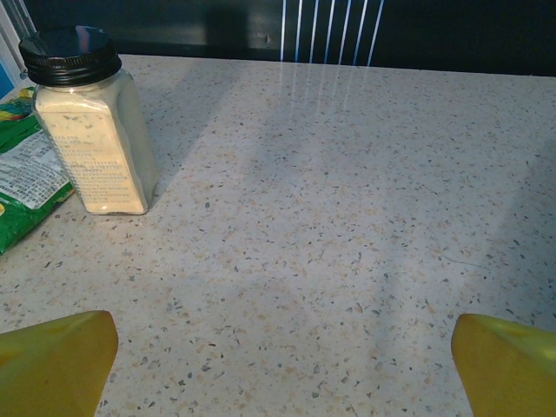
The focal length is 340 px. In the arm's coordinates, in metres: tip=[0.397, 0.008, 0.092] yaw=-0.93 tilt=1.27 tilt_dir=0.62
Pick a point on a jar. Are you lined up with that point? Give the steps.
Jar: at (87, 130)
Where the gripper would land if lowered vertically: (271, 415)
Offset right in the image ≈ -0.102 m
Offset up in the image ≈ 0.110 m
Image right, in the arm's axes = (cos(yaw), sin(yaw)) = (cos(-0.93), sin(-0.93)) = (0.598, -0.802)
Image up, in the arm's axes = (-sin(yaw), cos(yaw)) = (0.802, 0.598)
Move = offset right × image right + offset up × image up = -0.102 × (0.598, -0.802) + 0.110 × (0.802, 0.598) = (0.027, 0.148) m
Goal = tip + move = (0.397, 0.008) + (0.027, 0.148) = (0.424, 0.156) m
Length of the move = √(0.027² + 0.148²) = 0.150 m
Lined up (within 0.02 m)? 0.150 ≥ 0.02, so no
